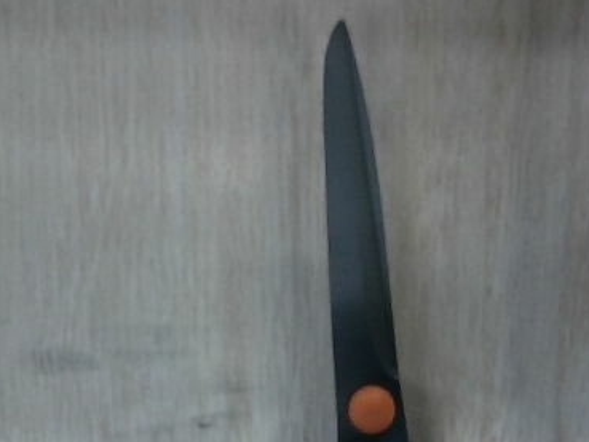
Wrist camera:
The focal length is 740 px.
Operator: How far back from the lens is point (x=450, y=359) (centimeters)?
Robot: 17.4cm
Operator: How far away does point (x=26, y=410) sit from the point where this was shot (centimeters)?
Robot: 17.0cm
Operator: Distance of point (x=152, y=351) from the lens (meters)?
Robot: 0.171m
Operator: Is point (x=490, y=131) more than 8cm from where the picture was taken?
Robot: yep
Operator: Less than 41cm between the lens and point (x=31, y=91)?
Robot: yep
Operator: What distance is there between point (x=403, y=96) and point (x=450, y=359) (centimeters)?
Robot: 6.4cm
